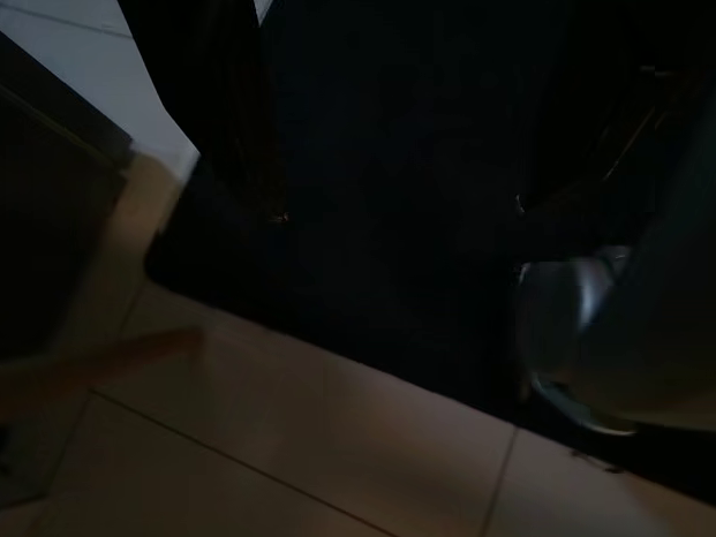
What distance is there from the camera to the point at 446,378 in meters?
0.556

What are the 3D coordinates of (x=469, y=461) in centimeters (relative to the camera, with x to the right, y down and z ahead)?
(13.2, 22.7, 53.2)

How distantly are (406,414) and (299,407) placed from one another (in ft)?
0.456

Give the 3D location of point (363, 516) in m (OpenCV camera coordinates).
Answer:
(0.007, 0.297, 0.539)

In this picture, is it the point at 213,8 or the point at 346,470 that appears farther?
the point at 346,470

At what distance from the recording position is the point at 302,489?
56.3 cm

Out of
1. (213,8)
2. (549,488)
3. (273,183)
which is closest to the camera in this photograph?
(213,8)

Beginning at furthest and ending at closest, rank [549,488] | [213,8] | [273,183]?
[549,488] → [273,183] → [213,8]

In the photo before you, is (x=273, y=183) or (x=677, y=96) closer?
(x=677, y=96)

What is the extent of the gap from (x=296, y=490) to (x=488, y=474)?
0.234 meters

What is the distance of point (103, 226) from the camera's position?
0.734 meters

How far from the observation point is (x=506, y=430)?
52.9 centimetres

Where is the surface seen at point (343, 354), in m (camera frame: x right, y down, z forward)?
(-0.019, 0.111, 0.590)

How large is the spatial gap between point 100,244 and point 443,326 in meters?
0.550

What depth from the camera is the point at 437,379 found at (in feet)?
1.831

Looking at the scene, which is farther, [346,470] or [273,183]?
[346,470]

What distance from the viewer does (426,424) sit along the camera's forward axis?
55.1 centimetres

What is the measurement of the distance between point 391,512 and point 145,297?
1.502 feet

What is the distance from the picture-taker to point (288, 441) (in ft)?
1.904

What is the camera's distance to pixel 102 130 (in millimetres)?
681

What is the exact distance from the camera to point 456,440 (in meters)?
0.539

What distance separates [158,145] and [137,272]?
212 mm

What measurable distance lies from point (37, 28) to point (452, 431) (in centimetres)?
103.2
